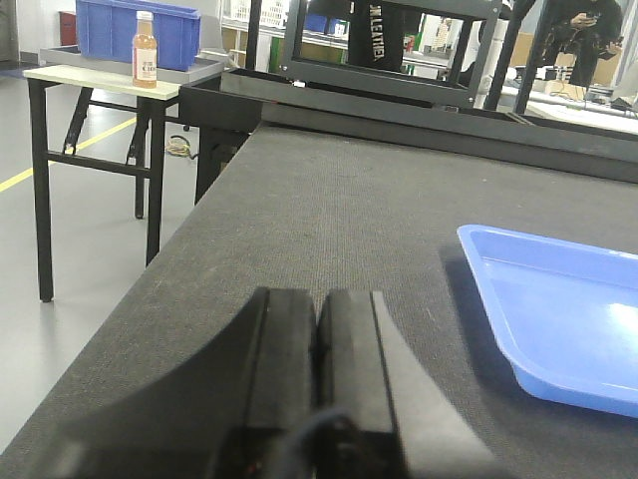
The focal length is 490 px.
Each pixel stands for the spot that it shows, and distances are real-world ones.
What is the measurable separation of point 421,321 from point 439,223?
9.34 inches

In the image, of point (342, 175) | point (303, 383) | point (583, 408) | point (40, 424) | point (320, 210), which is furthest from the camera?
point (342, 175)

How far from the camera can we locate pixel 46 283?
68.74 inches

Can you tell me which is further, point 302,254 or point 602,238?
point 602,238

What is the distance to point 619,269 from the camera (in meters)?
0.513

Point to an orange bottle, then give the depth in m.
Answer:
(145, 48), 1.214 m

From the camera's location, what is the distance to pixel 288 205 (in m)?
0.603

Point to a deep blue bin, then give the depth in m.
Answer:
(111, 24), 1.301 m

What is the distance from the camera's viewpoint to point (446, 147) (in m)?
0.992

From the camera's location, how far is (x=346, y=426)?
73 mm

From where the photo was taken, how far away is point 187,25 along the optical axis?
1.327 m

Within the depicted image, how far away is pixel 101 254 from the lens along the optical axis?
2089mm

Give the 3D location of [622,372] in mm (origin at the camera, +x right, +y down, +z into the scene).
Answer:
(231, 114, 362)

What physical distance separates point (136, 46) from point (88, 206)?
150.3 cm

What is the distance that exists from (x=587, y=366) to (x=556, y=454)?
0.371 ft

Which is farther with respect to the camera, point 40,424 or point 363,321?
point 40,424

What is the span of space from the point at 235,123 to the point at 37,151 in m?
0.785

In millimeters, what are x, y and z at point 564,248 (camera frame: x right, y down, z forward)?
(265, 32, 511)

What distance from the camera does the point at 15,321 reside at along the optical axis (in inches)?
63.84
